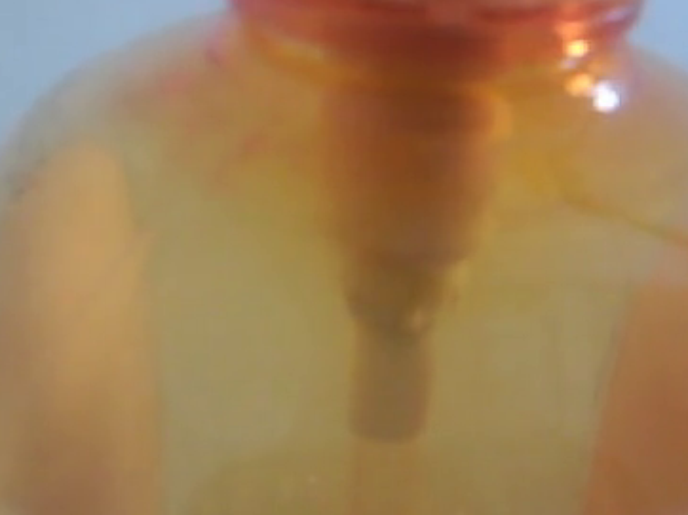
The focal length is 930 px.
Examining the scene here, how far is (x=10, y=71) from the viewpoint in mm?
479

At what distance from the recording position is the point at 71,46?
0.478 m

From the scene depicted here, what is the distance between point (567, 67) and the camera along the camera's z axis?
533 mm

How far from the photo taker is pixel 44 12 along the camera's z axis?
18.34 inches

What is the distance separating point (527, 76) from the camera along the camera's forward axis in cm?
51.6

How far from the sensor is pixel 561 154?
0.462 m

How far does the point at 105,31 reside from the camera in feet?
1.565
